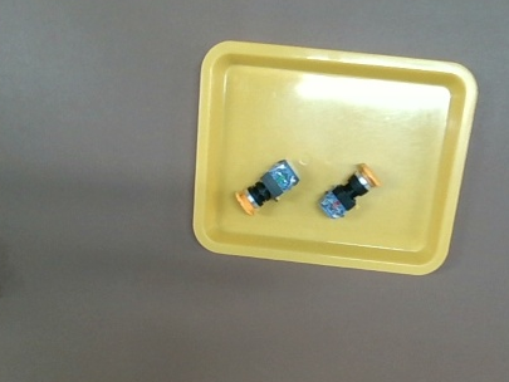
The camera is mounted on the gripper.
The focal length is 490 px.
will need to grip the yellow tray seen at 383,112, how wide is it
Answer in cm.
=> I'd put it at 33.1 centimetres.
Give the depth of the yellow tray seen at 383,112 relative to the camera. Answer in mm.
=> I'd say 612 millimetres.
